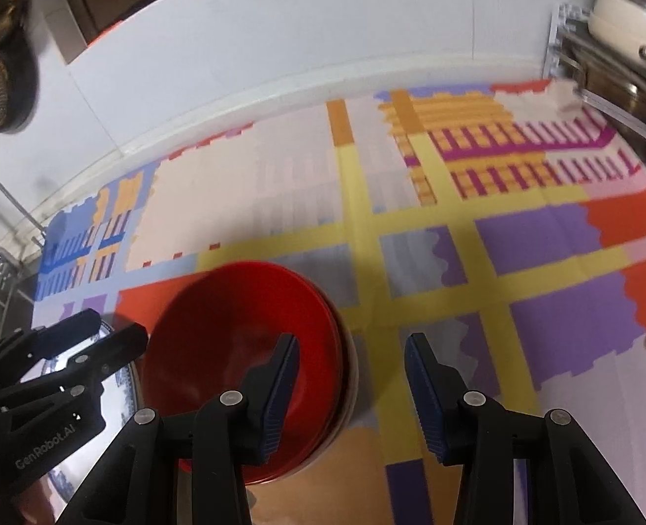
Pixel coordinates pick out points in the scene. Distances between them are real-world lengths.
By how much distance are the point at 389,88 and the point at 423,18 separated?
117 mm

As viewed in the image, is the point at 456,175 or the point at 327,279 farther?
the point at 456,175

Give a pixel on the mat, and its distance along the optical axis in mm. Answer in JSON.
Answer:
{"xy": [495, 241], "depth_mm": 227}

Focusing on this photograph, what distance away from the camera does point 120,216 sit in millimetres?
388

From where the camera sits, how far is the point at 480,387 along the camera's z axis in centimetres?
17.2

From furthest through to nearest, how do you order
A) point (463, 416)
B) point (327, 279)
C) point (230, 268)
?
1. point (327, 279)
2. point (230, 268)
3. point (463, 416)

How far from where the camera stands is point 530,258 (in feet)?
0.689

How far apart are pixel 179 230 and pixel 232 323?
195mm

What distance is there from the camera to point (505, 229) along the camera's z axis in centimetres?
23.0

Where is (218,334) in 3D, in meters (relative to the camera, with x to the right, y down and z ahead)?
(-0.068, 0.047, 0.186)

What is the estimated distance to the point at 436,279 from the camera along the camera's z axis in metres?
0.223

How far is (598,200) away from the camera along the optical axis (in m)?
0.217

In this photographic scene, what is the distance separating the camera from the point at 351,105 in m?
0.367

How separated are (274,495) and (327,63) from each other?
0.470 m

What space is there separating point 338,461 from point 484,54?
51.8 cm

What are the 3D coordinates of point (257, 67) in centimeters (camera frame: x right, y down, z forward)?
(-9.5, -26.2, 34.3)

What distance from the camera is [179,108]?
0.375 metres

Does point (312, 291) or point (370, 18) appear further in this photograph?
point (370, 18)
